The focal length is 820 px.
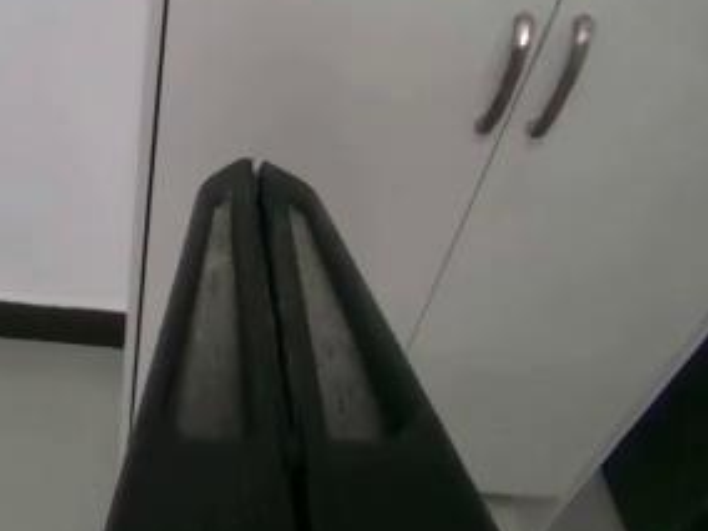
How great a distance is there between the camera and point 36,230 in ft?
3.61

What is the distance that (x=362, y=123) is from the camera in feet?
2.14

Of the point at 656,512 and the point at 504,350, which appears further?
the point at 656,512

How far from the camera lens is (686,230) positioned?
2.624 ft

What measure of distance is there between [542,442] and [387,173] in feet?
1.57

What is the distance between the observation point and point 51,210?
1.08 m

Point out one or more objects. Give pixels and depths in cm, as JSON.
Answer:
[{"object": "cabinet", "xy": [492, 163], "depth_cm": 71.0}]

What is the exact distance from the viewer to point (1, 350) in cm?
121.4

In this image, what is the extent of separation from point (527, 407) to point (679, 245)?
0.26 metres

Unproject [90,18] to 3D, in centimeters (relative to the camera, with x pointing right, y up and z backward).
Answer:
(-30.1, 28.4, -88.3)

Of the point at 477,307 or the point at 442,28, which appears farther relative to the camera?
the point at 477,307

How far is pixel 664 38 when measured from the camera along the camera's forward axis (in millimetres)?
648

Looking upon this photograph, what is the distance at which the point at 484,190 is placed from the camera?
0.73 metres

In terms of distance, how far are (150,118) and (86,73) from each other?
393mm

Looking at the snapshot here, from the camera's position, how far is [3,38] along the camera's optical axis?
882mm

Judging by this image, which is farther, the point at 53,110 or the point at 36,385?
the point at 36,385

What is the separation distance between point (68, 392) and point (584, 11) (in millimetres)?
918

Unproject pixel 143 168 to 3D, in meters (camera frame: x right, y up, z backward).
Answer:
(-0.168, 0.077, -0.623)
